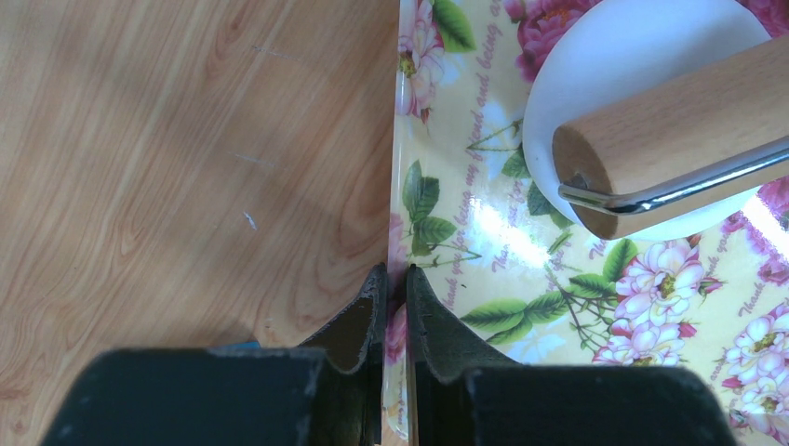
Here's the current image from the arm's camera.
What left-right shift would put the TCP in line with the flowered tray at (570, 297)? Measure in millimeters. 67 mm to the right.
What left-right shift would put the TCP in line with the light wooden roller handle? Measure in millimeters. 71 mm to the right.
